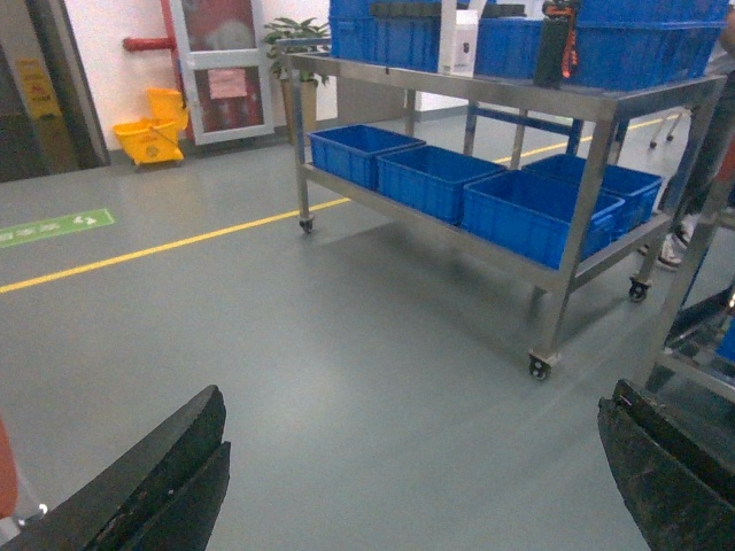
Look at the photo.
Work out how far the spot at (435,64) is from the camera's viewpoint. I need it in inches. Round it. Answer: It's roughly 65 inches from the lens.
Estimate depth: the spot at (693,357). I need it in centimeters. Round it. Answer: Roughly 136 centimeters from the viewpoint.
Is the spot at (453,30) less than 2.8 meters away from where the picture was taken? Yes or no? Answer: yes
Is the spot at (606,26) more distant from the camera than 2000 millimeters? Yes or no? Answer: no
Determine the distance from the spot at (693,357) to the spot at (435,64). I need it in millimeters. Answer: roughly 1263 millimeters
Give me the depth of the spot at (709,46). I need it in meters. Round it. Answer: The camera is 1.41 meters from the spot at (709,46).
